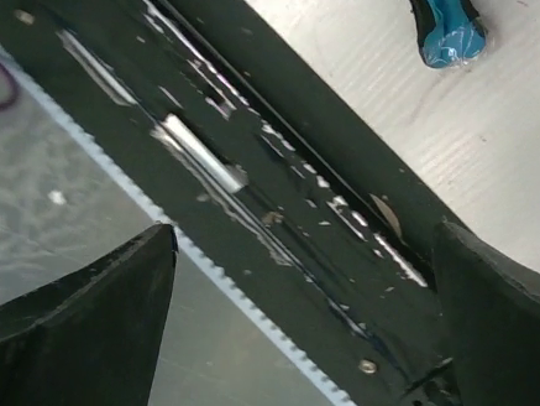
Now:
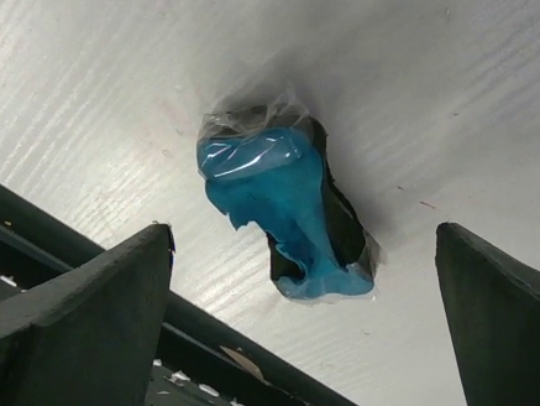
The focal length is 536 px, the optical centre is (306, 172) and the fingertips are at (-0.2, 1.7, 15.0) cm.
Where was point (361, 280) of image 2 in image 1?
[478, 36]
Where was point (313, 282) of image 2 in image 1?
[447, 38]
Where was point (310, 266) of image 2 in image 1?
[447, 17]
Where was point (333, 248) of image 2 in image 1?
[461, 4]
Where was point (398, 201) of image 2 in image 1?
[502, 1]
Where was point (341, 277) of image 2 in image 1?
[465, 35]
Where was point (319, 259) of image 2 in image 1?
[453, 12]
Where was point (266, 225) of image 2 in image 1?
out of view
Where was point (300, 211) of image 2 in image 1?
out of view
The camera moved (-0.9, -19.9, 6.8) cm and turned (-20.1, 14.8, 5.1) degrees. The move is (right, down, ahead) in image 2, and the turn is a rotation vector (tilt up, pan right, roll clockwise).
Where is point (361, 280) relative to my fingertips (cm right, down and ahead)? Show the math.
Same point in image 1: (478, 36)
Lens distortion: small
Without the rotation = (478, 36) rotated by (20.1, -14.8, -5.1) degrees = (326, -193)
Parallax in y = -193 - 280 = -473 px
Pixels from centre = -193 - 172 = -365 px
Depth = (focal length * move down - pixels from centre * move ahead) / parallax = (536 * (-19.9) - (-365) * 6.8) / (-473) = (-10666.4 - (-2482)) / (-473) = -8184.4 / (-473) = 17.3 cm
Right of the camera = (x - centre x) * depth / focal length = (361 - 306) * 17.3 / 536 = 1.8 cm
Down from the camera = (y - centre y) * depth / focal length = (280 - 172) * 17.3 / 536 = 3.5 cm
From the fingertips = (right, down, depth) - fingertips = (1.8, 3.5, 17.3) - (-0.2, 1.7, 15.0) = (2.0, 1.8, 2.3) cm
Is that point where the fingertips would close? no
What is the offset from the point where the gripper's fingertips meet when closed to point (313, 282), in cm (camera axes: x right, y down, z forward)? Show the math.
Same point in image 1: (447, 38)
Lens distortion: small
Without the rotation = (447, 38) rotated by (20.1, -14.8, -5.1) degrees = (292, -191)
Parallax in y = -191 - 282 = -473 px
Pixels from centre = -191 - 172 = -363 px
Depth = (focal length * move down - pixels from centre * move ahead) / parallax = (536 * (-19.9) - (-363) * 6.8) / (-473) = (-10666.4 - (-2468.4)) / (-473) = -8198 / (-473) = 17.3 cm
Right of the camera = (x - centre x) * depth / focal length = (313 - 306) * 17.3 / 536 = 0.2 cm
Down from the camera = (y - centre y) * depth / focal length = (282 - 172) * 17.3 / 536 = 3.6 cm
From the fingertips = (right, down, depth) - fingertips = (0.2, 3.6, 17.3) - (-0.2, 1.7, 15.0) = (0.4, 1.9, 2.3) cm
Is that point where the fingertips would close? no
